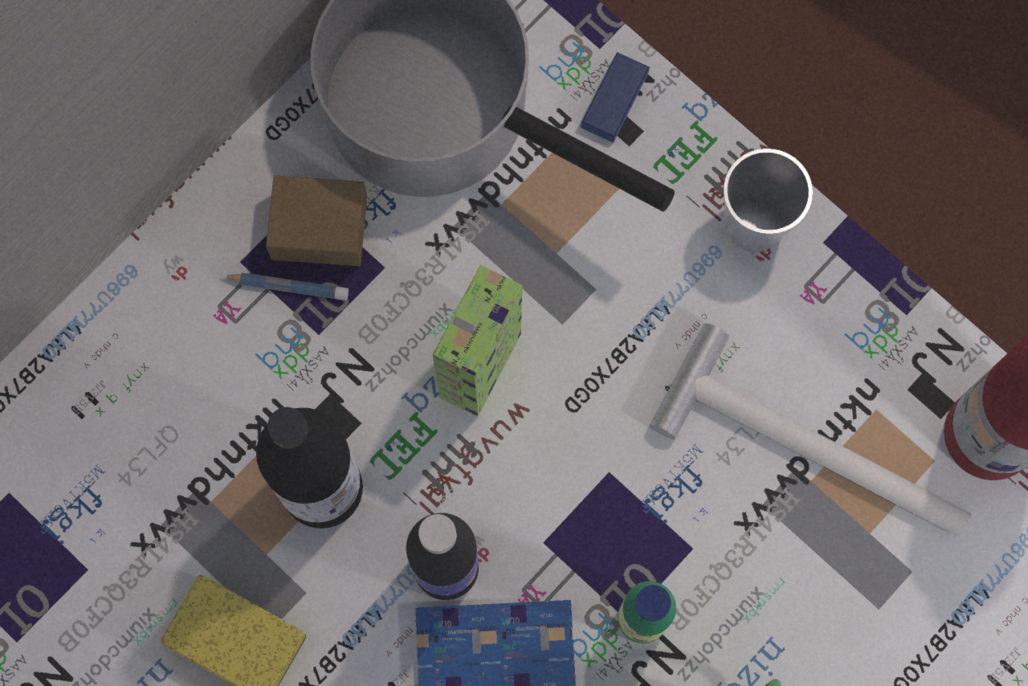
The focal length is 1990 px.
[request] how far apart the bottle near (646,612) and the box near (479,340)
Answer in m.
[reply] 0.27
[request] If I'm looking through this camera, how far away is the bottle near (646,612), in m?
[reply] 1.68
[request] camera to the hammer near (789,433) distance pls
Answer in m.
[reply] 1.83
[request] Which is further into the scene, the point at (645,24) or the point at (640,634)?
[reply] point at (645,24)
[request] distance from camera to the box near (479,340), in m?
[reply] 1.69
